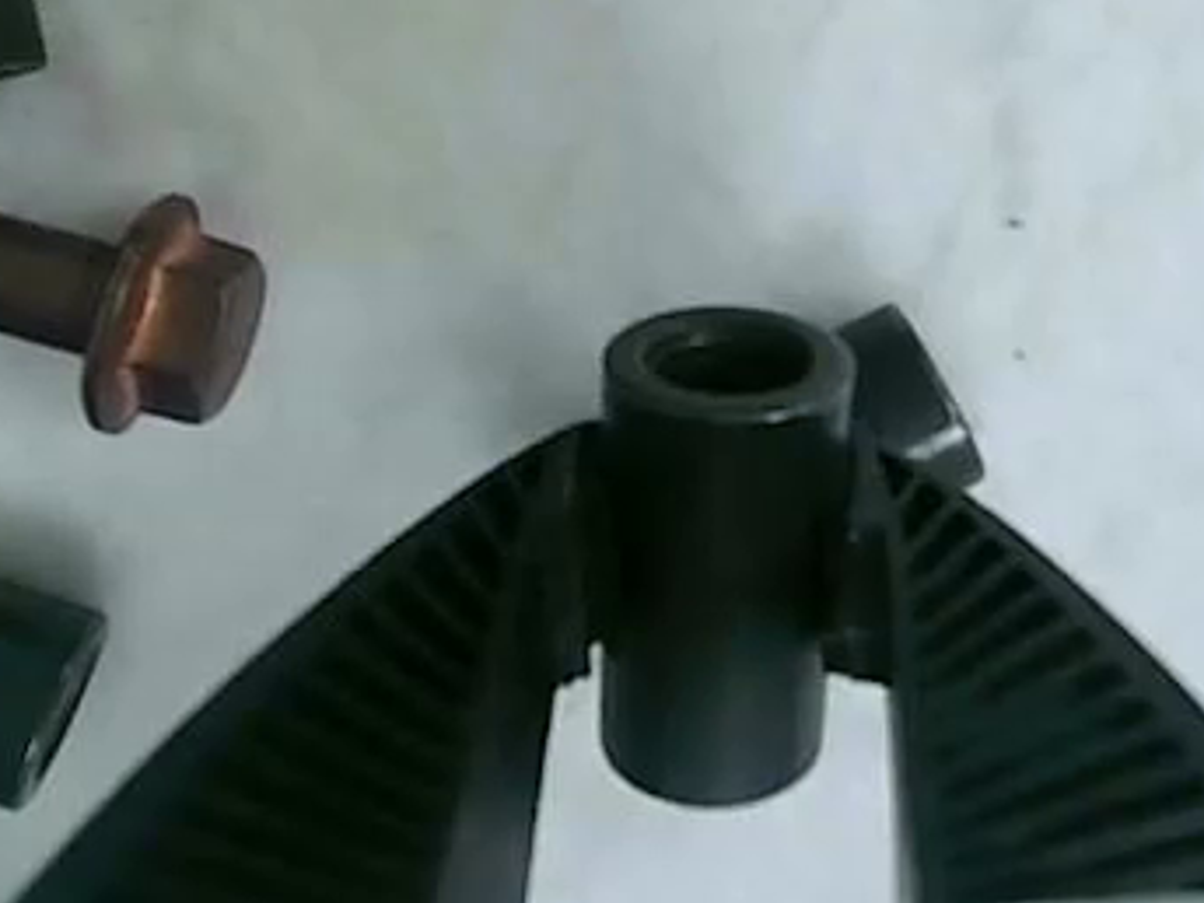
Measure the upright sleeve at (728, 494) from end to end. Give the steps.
Physical size: about 4.0 cm
Endpoints: (725, 807), (730, 310)
Size in the image = sqrt((730 - 725)^2 + (807 - 310)^2) = 497 px
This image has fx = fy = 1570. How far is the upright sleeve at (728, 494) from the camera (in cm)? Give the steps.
Distance = focal length * physical size / size in the image = 1570 * 4.0 / 497 = 12.6 cm
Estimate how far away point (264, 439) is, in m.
0.143
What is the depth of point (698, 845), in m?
0.155
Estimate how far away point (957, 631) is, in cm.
10.5
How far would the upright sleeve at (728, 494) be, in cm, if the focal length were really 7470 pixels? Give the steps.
Distance = focal length * physical size / size in the image = 7470 * 4.0 / 497 = 60.1 cm
